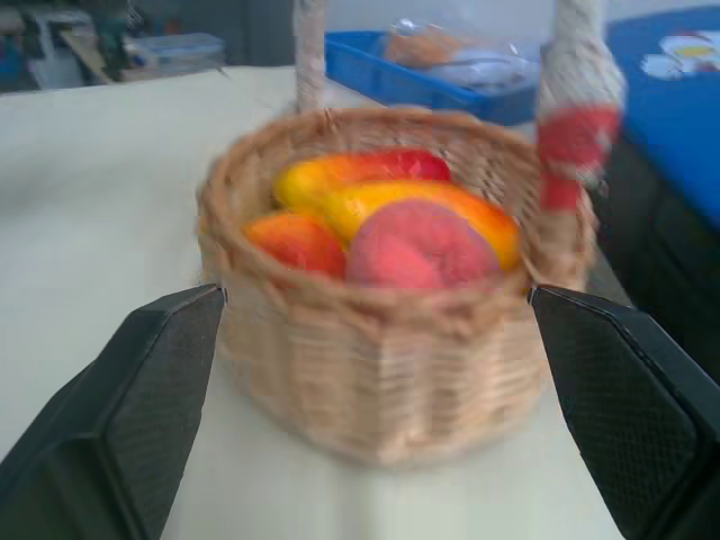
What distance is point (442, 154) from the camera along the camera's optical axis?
31.7 cm

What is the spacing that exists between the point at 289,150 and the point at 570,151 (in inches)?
7.08

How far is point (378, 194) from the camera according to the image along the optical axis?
0.813 ft

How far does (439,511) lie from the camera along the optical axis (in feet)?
0.64

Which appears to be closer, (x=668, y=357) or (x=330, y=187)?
(x=668, y=357)

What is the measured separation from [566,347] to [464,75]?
565mm

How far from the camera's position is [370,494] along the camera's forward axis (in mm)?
200

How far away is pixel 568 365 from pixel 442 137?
0.25m

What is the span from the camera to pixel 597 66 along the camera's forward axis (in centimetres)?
14.0

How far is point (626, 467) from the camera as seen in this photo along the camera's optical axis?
0.07 m

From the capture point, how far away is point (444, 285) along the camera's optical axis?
181mm

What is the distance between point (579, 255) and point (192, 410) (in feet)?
0.50

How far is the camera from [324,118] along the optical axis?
0.29 metres

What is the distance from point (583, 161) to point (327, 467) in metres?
0.17

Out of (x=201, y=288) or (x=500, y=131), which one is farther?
(x=500, y=131)

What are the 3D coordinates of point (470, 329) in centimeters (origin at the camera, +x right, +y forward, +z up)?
(4.3, 16.6, -2.3)

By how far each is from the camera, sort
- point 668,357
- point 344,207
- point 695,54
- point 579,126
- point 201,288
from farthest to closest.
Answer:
point 695,54 → point 344,207 → point 579,126 → point 201,288 → point 668,357

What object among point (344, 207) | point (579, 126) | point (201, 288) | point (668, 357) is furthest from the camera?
point (344, 207)

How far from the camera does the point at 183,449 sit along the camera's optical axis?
0.247 ft

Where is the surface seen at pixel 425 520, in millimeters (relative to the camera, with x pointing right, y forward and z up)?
(31, 191, -110)

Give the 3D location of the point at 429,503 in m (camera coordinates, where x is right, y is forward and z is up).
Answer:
(0.033, 0.197, -0.106)

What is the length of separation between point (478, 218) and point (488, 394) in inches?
4.10

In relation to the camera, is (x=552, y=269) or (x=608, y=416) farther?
(x=552, y=269)
